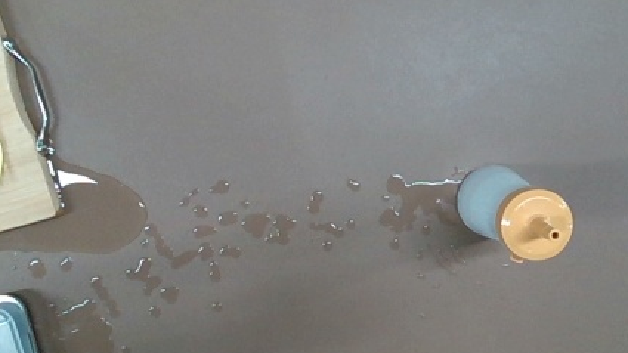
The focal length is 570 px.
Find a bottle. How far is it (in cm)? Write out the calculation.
Position in the image: (500, 207)
Edges: (496, 238), (532, 188)
Size in the image = sqrt((532 - 496)^2 + (238 - 188)^2) = 62 px
True size: about 4.6 cm
Distance = focal length * true size / size in the image = 570 * 4.6 / 62 = 42.3 cm
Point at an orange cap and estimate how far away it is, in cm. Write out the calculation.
Position in the image: (535, 219)
Edges: (498, 224), (572, 224)
Size in the image = 572 - 498 = 74 px
True size: about 5.4 cm
Distance = focal length * true size / size in the image = 570 * 5.4 / 74 = 41.6 cm
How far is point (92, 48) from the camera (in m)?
0.565
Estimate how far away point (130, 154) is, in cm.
57.5
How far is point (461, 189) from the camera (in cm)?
56.4
